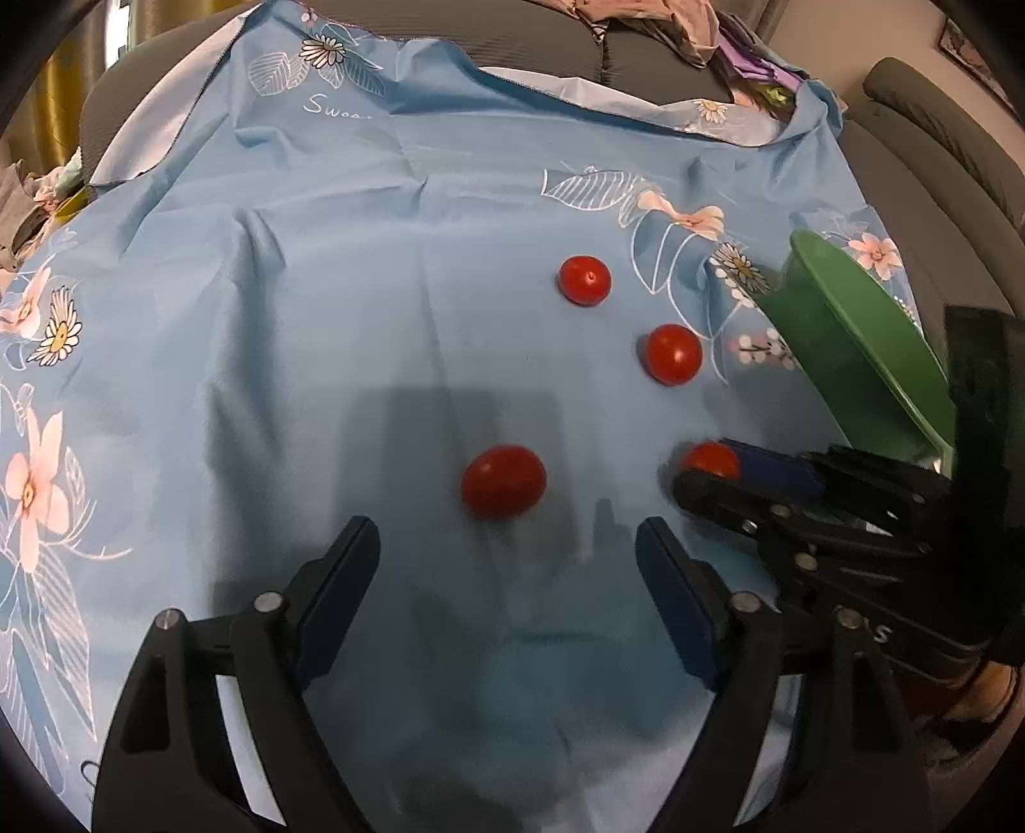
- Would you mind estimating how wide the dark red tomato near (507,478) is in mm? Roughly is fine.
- ~29 millimeters
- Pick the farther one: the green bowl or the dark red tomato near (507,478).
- the green bowl
